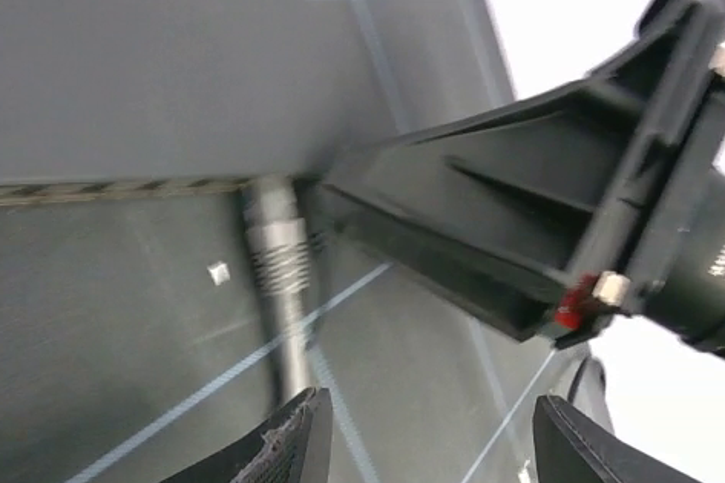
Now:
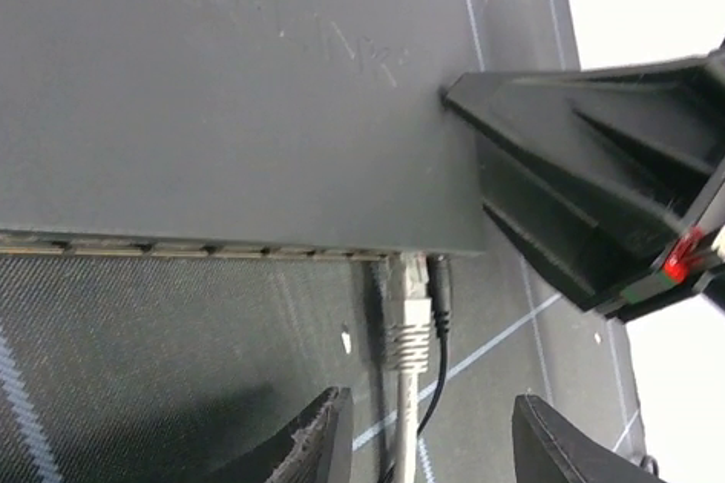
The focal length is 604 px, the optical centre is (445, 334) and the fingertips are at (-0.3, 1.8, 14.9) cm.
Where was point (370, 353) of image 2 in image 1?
[245, 282]
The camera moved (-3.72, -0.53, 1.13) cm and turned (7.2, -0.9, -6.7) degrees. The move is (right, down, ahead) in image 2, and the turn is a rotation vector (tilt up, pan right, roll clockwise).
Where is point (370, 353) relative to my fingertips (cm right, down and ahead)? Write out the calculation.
In image 1: (245, 282)
Lens distortion: small
Corrected for the turn = (245, 282) rotated by (-7.2, 0.9, 6.7) degrees = (259, 336)
Parallax in x = 259 - 370 = -111 px
Pixels from centre = 259 - 445 = -186 px
Depth = (focal length * move right - pixels from centre * move ahead) / parallax = (604 * (-3.72) - (-186) * 1.13) / (-111) = (-2246.88 - (-210.18)) / (-111) = -2036.7 / (-111) = 18.3 cm
Right of the camera = (x - centre x) * depth / focal length = (370 - 445) * 18.3 / 604 = -2.3 cm
Down from the camera = (y - centre y) * depth / focal length = (353 - 334) * 18.3 / 604 = 0.6 cm
Offset = (right, down, depth) - fingertips = (-2.3, 0.6, 18.3) - (-0.3, 1.8, 14.9) = (-2.0, -1.2, 3.4) cm
Would closing now pinch that exact spot? no
